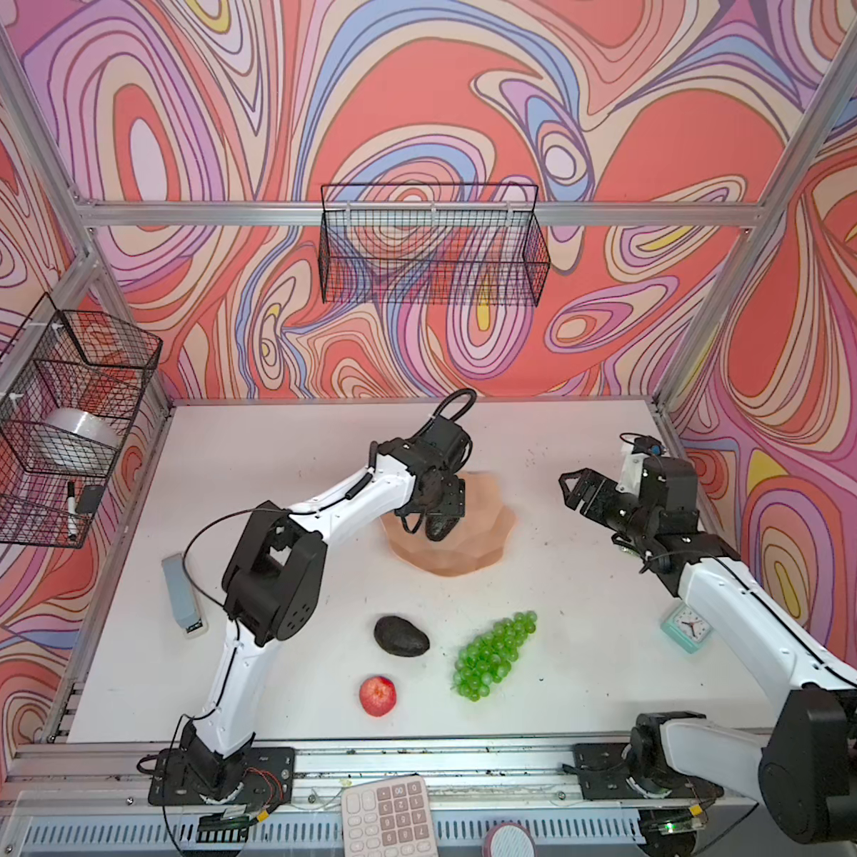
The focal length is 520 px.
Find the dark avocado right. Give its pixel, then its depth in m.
(398, 636), 0.832 m
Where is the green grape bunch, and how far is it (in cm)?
(481, 665), 81.3 cm
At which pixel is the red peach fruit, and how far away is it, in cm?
(378, 694), 78.2 cm
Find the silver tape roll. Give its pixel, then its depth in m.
(77, 421), 0.756 m
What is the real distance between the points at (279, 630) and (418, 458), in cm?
28.1
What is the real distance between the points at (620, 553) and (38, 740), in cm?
103.4
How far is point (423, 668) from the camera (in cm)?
85.0
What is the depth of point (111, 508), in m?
1.054
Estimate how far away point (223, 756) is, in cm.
62.9
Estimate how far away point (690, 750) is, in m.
0.604
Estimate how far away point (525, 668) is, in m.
0.853
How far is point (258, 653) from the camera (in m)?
0.568
